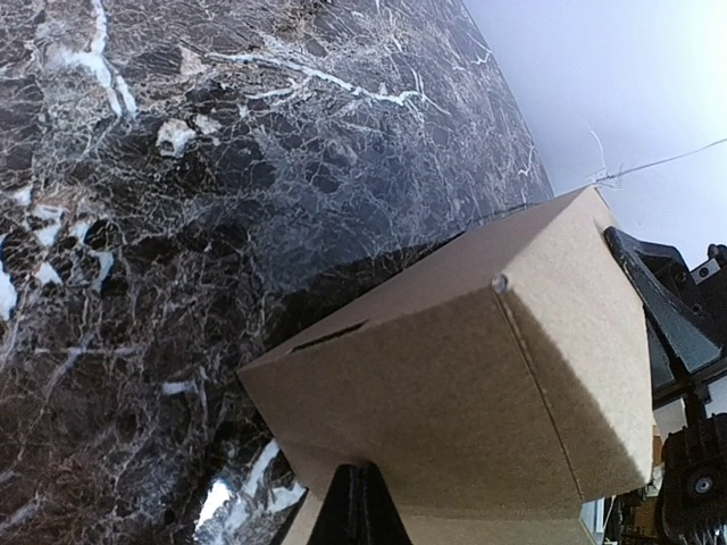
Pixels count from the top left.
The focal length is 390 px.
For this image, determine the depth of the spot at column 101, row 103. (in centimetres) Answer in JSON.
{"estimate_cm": 9.9}

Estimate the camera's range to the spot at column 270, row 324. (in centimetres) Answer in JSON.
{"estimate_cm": 13.3}

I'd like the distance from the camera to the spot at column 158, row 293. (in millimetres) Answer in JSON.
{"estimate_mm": 105}

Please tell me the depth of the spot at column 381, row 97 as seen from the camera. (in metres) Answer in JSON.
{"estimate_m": 0.227}

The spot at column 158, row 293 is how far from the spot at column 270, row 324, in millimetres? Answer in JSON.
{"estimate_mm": 42}

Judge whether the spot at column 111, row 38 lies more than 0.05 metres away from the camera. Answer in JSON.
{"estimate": true}

